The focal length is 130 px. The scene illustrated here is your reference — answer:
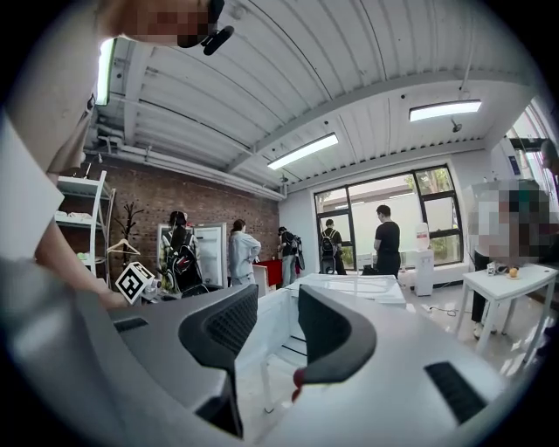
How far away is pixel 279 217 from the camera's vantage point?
424.5 cm

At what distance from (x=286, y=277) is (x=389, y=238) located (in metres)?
2.158

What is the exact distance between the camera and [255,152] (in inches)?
82.58

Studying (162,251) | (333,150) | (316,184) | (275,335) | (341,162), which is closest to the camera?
(275,335)

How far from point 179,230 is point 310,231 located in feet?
10.008

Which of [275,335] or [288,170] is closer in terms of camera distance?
[275,335]

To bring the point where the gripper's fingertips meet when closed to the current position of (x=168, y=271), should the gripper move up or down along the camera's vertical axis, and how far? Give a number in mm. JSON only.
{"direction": "down", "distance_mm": 491}

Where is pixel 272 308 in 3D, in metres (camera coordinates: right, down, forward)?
(-0.028, 0.338, 0.454)

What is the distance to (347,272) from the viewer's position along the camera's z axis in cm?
287.4

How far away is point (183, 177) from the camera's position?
2.149 m

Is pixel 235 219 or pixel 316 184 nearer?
pixel 235 219

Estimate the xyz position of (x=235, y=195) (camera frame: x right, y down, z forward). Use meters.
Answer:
(-1.084, -0.608, 3.073)

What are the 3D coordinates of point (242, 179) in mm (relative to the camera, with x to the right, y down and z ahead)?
(-829, -916, 2766)

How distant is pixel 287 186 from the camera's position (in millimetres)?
4027

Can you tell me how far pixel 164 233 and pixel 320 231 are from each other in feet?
11.264

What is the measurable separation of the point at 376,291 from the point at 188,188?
9.604 ft

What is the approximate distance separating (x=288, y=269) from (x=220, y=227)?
1.918m

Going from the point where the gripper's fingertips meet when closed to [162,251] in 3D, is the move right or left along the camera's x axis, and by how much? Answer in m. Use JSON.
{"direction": "left", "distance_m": 1.312}

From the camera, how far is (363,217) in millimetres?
2976

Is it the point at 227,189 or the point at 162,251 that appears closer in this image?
the point at 162,251

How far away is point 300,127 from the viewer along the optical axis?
5.109 ft

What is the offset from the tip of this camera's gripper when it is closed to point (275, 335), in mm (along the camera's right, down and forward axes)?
(-12, 420, 336)

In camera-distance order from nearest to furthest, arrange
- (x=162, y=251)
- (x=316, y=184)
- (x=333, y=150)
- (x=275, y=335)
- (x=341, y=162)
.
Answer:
(x=275, y=335)
(x=162, y=251)
(x=333, y=150)
(x=341, y=162)
(x=316, y=184)

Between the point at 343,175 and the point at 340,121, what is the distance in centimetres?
158.5

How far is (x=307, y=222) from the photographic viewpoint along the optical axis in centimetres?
369.2

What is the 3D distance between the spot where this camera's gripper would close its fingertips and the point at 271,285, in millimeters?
2928

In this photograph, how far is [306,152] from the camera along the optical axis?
1.848 meters
